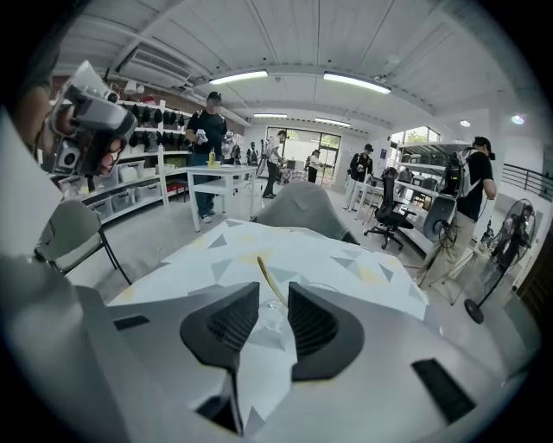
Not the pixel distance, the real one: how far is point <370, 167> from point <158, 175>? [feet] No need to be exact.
15 ft
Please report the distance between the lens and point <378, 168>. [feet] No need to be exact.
16 ft
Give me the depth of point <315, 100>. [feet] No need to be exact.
10 ft
